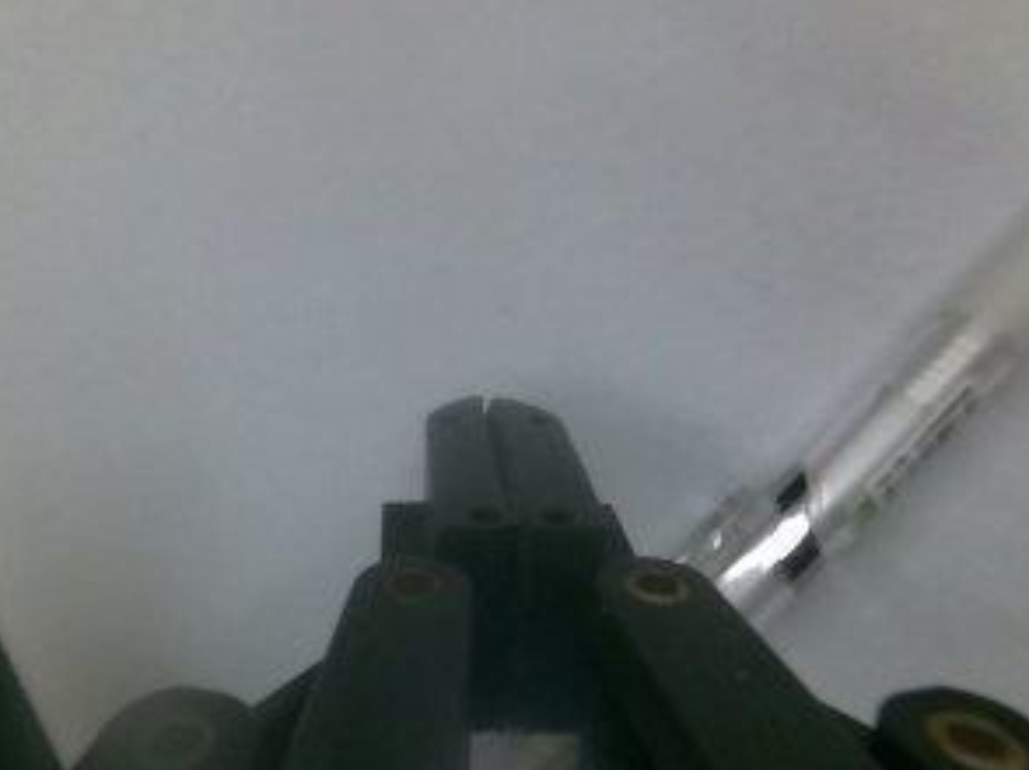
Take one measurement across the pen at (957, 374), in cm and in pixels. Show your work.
Actual span ≈ 1.2 cm
Endpoints: (922, 338), (983, 401)
Span in the image = √((983 - 922)² + (401 - 338)²) = 88 px
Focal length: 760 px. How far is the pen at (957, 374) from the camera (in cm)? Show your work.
Depth = focal length × actual span / span in the image = 760 × 1.2 / 88 = 10.4 cm
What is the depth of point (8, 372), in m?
0.153
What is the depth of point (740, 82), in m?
0.132
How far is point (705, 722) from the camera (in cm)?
5.3
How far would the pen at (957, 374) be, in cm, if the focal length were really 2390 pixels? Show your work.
Depth = focal length × actual span / span in the image = 2390 × 1.2 / 88 = 32.6 cm
